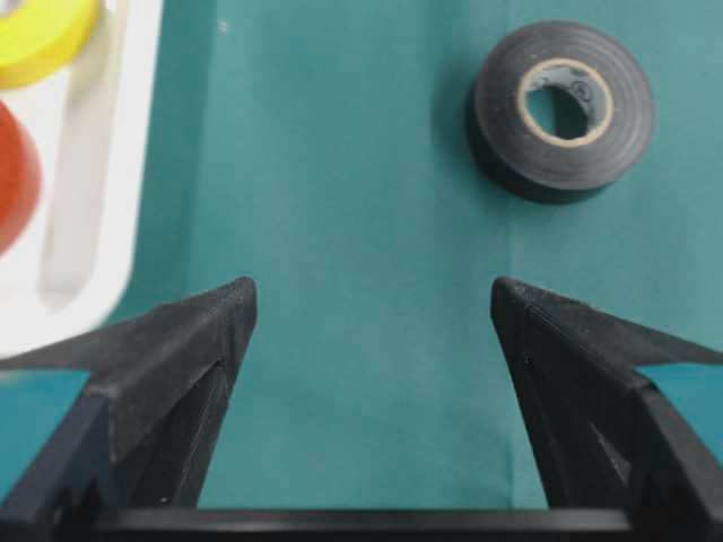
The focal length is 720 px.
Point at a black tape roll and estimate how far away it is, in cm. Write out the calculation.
Pixel: (571, 57)
Endpoints: (475, 120), (651, 98)
Apparent size = sqrt((651 - 475)**2 + (120 - 98)**2) = 177 px
Actual size ~ 7.1 cm
Distance from the camera = focal length * actual size / apparent size = 720 * 7.1 / 177 = 28.9 cm
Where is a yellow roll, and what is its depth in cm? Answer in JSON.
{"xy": [43, 33], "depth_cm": 26.2}
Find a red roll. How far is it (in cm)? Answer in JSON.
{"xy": [18, 155], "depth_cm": 25.2}
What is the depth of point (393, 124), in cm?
28.6
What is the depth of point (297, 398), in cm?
25.7
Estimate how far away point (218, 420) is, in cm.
14.3
